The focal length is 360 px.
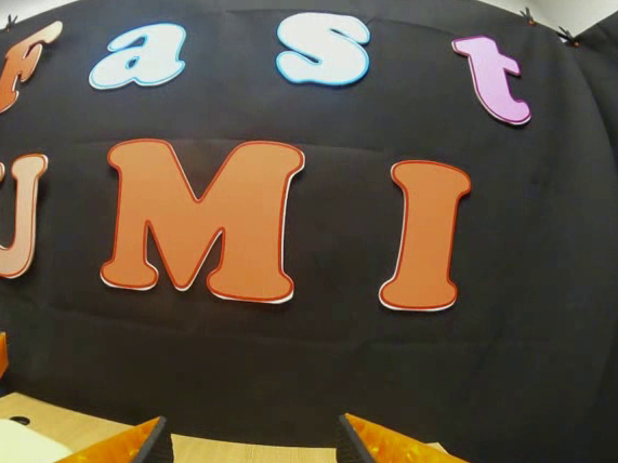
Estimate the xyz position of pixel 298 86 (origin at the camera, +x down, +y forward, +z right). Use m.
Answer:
(-0.317, 0.614, -0.010)

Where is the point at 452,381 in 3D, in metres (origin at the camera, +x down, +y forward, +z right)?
(0.321, 0.588, 0.300)

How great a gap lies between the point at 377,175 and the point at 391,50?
0.34 m

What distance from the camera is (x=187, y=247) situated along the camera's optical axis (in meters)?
0.55

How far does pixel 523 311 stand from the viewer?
1.978 feet

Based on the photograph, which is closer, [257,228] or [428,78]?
[257,228]

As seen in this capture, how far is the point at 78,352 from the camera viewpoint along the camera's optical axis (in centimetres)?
54.1

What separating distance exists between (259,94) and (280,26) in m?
0.23

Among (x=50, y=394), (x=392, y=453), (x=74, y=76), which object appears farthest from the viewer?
(x=74, y=76)

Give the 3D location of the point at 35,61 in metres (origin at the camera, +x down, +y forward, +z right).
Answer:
(-0.560, 0.597, -0.682)

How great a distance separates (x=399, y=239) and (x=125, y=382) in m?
0.61

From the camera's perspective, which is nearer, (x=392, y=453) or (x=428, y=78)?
(x=392, y=453)

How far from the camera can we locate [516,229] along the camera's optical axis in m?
0.61

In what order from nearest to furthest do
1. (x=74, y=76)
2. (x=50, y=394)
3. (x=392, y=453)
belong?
(x=392, y=453), (x=50, y=394), (x=74, y=76)

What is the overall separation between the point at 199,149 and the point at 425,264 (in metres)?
0.46

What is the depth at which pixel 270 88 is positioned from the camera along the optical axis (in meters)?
0.61

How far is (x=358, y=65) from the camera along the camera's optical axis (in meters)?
0.63

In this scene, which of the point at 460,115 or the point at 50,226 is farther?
the point at 460,115

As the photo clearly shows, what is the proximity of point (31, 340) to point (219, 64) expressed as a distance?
30.41 inches

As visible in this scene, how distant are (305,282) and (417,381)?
12.27 inches

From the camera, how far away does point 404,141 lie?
0.61 metres

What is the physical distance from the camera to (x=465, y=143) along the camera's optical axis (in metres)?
0.62

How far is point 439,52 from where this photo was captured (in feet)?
2.13
